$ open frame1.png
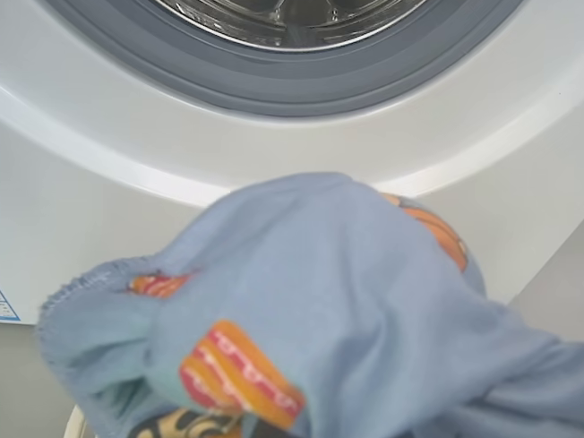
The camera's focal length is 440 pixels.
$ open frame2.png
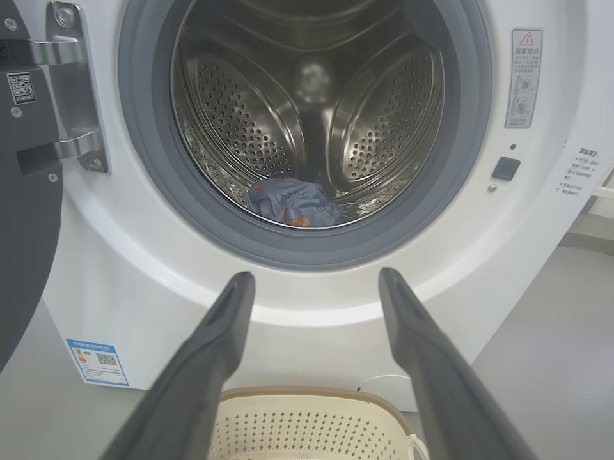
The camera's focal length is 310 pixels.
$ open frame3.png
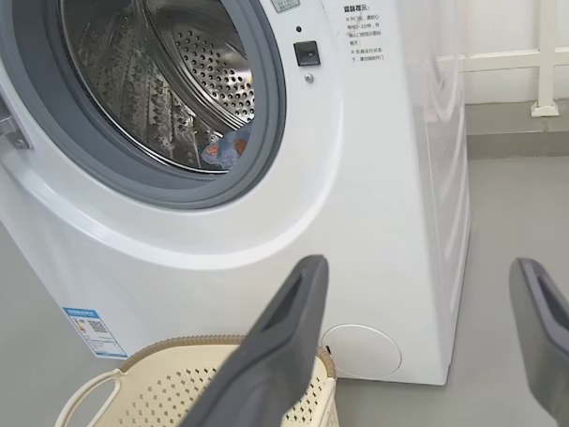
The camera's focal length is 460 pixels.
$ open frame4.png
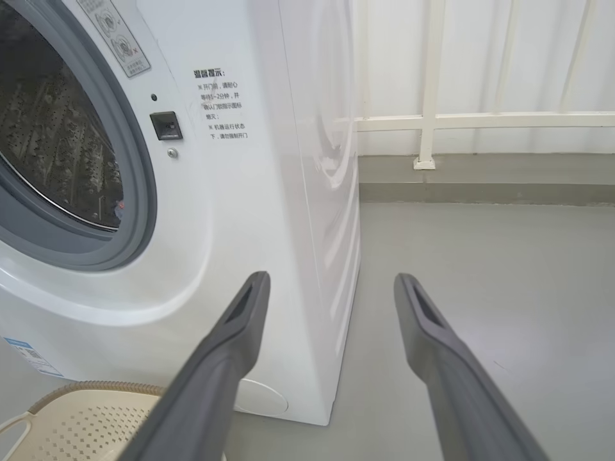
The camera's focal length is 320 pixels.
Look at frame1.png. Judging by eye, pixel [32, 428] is 16.4in from the camera.
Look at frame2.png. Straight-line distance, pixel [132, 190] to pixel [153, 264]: 3.4in.
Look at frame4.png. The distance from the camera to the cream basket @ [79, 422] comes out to 17.3in.
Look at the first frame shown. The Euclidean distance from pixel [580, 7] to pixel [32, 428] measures 21.7in.
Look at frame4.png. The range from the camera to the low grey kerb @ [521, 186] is 33.2in.
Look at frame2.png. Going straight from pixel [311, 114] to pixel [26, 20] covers 15.9in.
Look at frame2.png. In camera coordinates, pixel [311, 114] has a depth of 21.9in.
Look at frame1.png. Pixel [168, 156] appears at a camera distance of 12.9in.
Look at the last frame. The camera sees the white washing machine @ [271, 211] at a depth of 9.8in.
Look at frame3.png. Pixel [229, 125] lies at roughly 30.6in from the camera.
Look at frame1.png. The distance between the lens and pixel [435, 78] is 11.2in.
